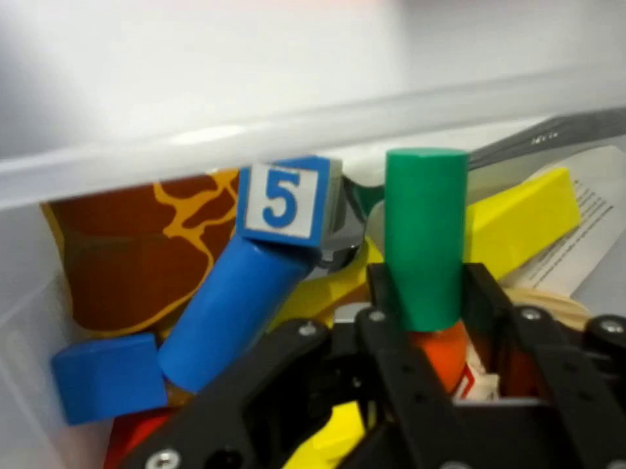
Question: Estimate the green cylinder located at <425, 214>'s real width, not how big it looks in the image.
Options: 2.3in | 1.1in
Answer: 1.1in

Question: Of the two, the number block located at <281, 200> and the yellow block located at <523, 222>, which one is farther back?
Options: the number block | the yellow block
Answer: the yellow block

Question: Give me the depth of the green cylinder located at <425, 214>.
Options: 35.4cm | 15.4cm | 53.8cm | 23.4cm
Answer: 15.4cm

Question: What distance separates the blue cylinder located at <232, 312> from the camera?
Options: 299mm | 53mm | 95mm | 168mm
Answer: 168mm

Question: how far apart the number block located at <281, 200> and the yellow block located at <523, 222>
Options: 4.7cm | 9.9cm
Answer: 9.9cm

